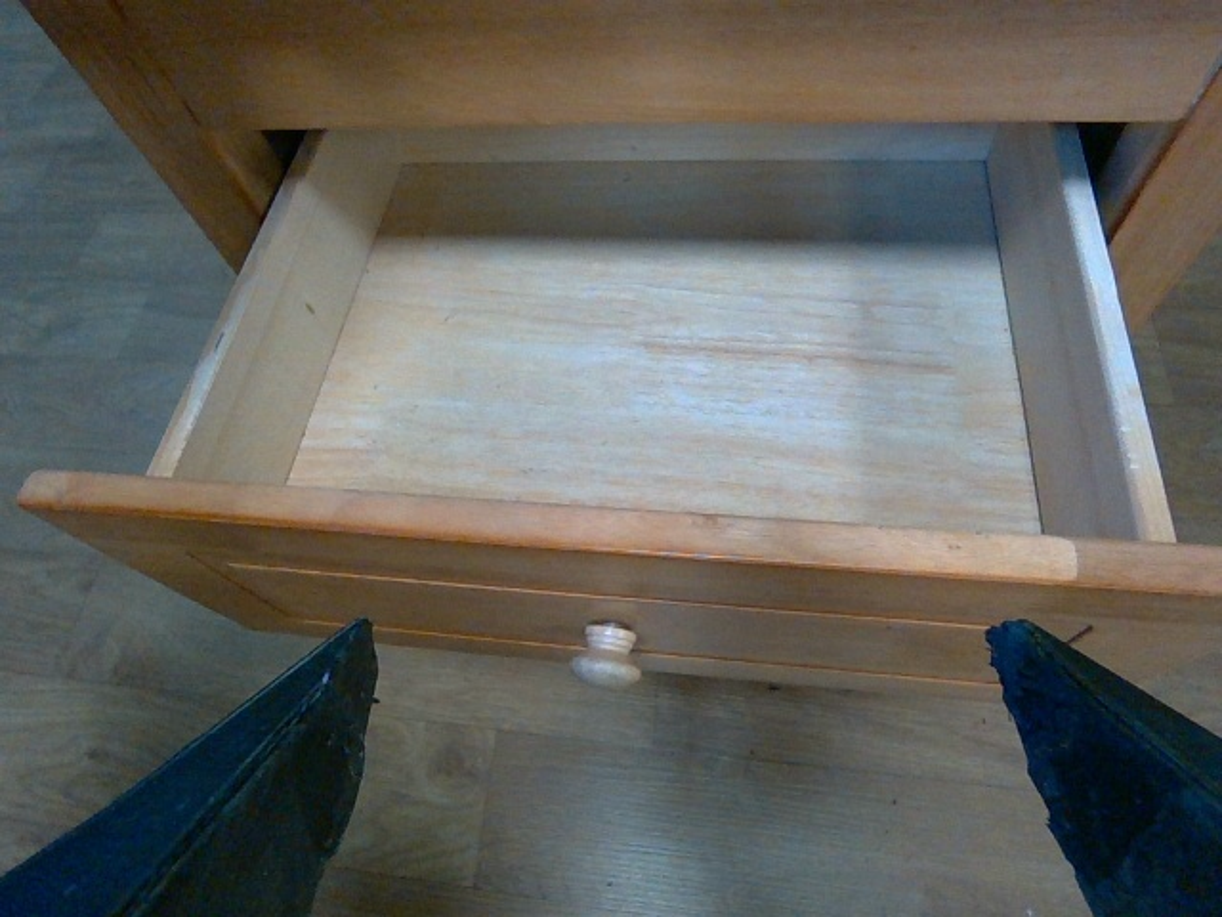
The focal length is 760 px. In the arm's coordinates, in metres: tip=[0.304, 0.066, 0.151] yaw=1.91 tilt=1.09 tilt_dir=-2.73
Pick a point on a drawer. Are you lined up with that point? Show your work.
Drawer: at (573, 533)
Where the gripper would land if lowered vertically: (715, 885)
Gap right in the picture: about -0.030 m
Gap up in the picture: about 0.063 m
Picture right, in the arm's axes = (cos(yaw), sin(yaw)) = (cos(1.91), sin(1.91)) = (-0.333, 0.943)
Picture up, in the arm's axes = (-sin(yaw), cos(yaw)) = (-0.943, -0.333)
Move = gap right * picture right + gap up * picture up = -0.030 * (-0.333, 0.943) + 0.063 * (-0.943, -0.333) = (-0.049, -0.049) m
Target = tip + move = (0.304, 0.066) + (-0.049, -0.049) = (0.255, 0.017) m
Length of the move = sqrt((-0.049)^2 + (-0.049)^2) = 0.069 m
Lined up (within 0.02 m)? 0.069 >= 0.02, so no
